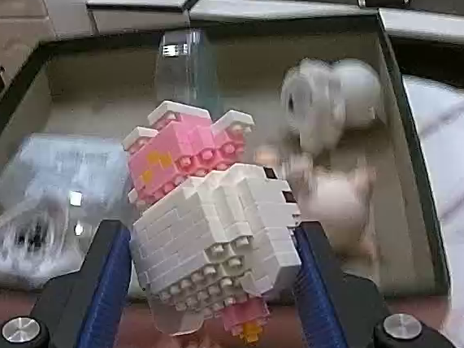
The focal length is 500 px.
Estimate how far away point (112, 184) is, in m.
0.299
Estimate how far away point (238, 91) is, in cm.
39.2
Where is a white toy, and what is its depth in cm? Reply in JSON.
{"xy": [323, 97], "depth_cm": 30.8}
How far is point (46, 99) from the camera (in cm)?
41.5
